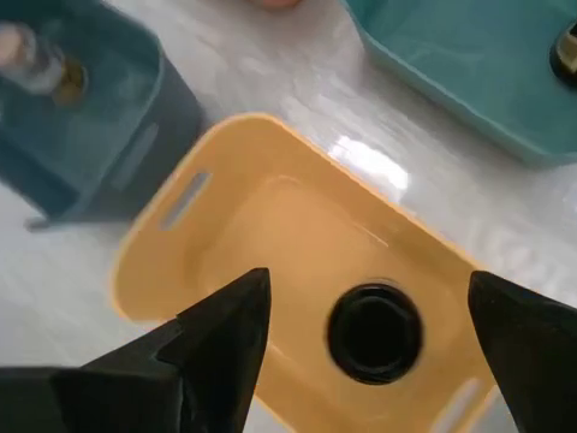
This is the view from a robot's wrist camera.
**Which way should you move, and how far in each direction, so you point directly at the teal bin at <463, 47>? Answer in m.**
0.085 m to the right and 0.073 m up, then it's aligned.

